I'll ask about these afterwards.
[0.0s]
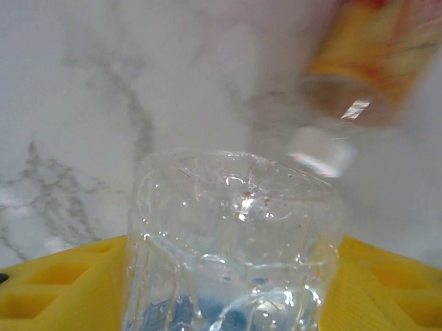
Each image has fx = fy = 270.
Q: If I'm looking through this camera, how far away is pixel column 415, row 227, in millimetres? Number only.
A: 225
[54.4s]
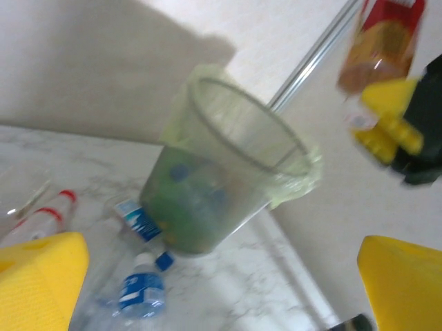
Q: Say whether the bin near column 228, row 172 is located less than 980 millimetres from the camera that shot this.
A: yes
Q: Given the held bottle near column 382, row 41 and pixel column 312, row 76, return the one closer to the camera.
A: held bottle near column 382, row 41
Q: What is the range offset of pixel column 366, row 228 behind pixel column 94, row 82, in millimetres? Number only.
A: 121
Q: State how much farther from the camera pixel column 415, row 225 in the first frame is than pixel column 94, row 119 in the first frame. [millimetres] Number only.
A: 80
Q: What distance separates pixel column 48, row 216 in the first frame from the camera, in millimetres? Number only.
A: 144
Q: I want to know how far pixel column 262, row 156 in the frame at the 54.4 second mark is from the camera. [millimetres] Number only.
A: 602
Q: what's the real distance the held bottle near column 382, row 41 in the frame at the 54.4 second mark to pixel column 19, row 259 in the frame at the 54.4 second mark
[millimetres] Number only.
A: 283
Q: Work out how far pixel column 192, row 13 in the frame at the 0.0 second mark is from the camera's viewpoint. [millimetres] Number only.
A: 153
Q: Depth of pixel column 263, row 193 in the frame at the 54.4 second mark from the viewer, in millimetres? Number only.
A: 433
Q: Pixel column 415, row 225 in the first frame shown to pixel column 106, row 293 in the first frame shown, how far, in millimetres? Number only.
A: 251
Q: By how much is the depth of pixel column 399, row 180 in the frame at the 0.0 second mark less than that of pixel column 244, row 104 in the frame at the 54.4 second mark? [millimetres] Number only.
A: 384
